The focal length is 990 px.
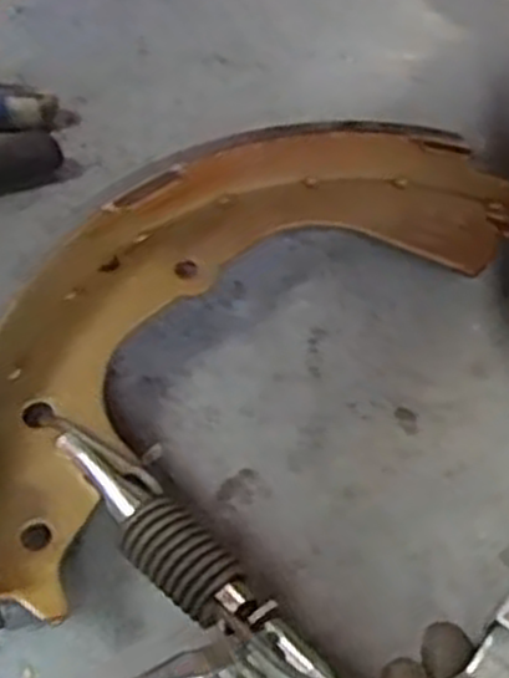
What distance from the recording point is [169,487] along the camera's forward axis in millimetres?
352

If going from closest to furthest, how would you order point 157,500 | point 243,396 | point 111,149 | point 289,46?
point 157,500
point 243,396
point 111,149
point 289,46

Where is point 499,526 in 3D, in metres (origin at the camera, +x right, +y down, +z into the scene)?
(0.086, 0.066, 0.343)

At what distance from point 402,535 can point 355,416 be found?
0.161 feet

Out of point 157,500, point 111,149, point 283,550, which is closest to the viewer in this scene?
point 157,500

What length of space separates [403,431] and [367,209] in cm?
8.9

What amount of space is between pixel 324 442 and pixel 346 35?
0.241 m

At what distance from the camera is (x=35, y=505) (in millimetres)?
315

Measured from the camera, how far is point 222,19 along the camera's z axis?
50.4 cm

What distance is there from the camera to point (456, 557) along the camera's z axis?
33.8 centimetres

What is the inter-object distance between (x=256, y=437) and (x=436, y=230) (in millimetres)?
105

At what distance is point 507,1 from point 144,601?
0.363 meters

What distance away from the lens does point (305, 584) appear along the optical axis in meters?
0.332

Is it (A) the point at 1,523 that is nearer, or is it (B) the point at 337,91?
(A) the point at 1,523

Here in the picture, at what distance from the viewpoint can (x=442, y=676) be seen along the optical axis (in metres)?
0.284

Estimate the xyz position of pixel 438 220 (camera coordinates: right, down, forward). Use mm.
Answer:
(72, -46, 383)

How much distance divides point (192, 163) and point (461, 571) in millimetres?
173

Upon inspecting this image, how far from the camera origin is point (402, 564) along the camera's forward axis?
338 millimetres

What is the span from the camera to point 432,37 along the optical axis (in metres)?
0.504

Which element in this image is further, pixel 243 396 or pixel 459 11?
pixel 459 11

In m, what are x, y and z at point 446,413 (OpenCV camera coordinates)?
(0.073, 0.028, 0.372)

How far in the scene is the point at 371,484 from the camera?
0.353 metres

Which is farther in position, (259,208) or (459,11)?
(459,11)
